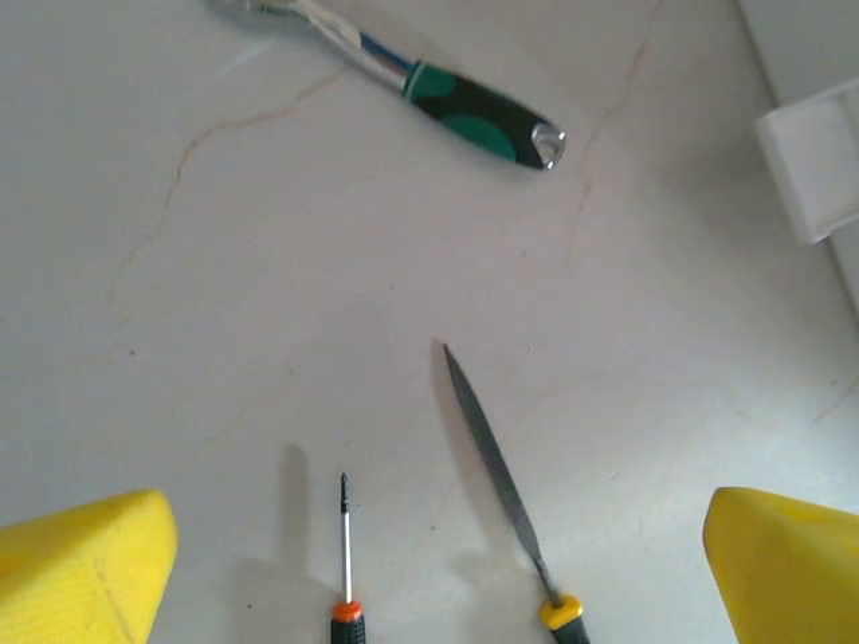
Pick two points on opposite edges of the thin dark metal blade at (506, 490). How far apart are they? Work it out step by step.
Physical span: about 11.4 cm
Endpoints: (444, 347), (556, 605)
Apparent span = sqrt((556 - 444)^2 + (605 - 347)^2) = 281 px
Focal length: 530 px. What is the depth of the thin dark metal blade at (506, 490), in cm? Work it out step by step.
Distance = focal length * physical span / apparent span = 530 * 11.4 / 281 = 21.5 cm
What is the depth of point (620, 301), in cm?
22.2
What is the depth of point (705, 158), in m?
0.228
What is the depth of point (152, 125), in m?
0.195
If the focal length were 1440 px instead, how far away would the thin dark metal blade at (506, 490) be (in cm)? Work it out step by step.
Distance = focal length * physical span / apparent span = 1440 * 11.4 / 281 = 58.4 cm
